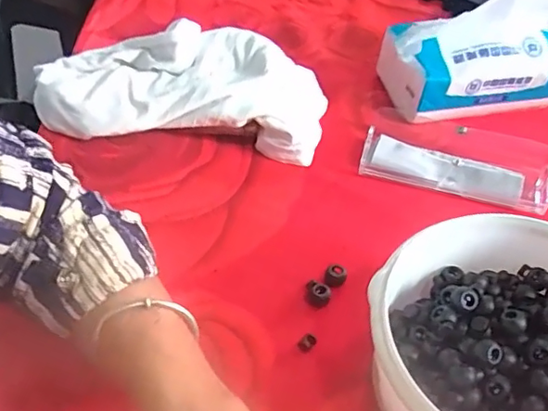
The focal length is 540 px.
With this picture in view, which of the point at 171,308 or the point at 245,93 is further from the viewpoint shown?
the point at 245,93

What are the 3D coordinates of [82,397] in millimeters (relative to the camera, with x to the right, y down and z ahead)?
(-112, 114, 306)

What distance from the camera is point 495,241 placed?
0.330m

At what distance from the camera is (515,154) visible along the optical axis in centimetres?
44.7

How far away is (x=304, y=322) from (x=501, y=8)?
33.1 cm

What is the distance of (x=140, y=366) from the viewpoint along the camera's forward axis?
9.72 inches

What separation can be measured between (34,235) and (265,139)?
0.716 feet

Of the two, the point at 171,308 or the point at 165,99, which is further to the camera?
the point at 165,99

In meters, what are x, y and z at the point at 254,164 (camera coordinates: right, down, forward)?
(-0.015, -0.031, 0.463)

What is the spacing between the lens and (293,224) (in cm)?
41.7

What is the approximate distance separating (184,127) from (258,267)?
143 mm

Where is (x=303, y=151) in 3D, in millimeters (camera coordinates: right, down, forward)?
(26, -40, 452)

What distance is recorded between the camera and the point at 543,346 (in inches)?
11.25

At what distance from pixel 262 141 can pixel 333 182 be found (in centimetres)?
6.9

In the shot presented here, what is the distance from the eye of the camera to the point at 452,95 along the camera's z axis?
1.594 ft

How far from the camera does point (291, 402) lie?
12.47 inches

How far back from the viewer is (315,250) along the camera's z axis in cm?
39.4

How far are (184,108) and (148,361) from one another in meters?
0.253

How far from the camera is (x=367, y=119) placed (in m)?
0.499

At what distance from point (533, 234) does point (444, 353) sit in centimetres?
9.4
